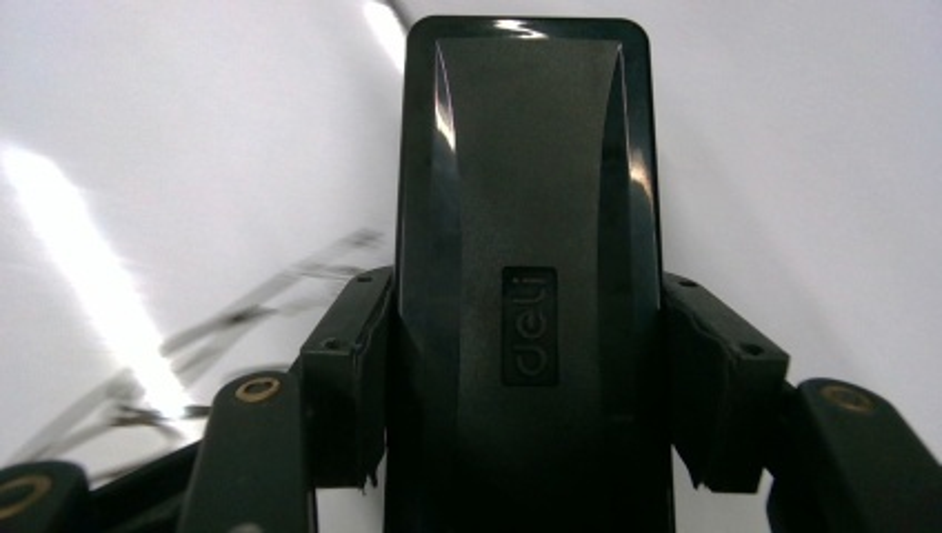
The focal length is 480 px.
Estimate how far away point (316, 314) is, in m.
0.114
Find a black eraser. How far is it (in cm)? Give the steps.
Pixel: (523, 267)
Opposite edges: (396, 274), (658, 274)
Apparent size = 658 - 396 = 262 px
Physical size ~ 4.2 cm
Depth = focal length * physical size / apparent size = 480 * 4.2 / 262 = 7.7 cm
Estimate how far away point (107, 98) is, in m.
0.116
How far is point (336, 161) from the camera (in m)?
0.121
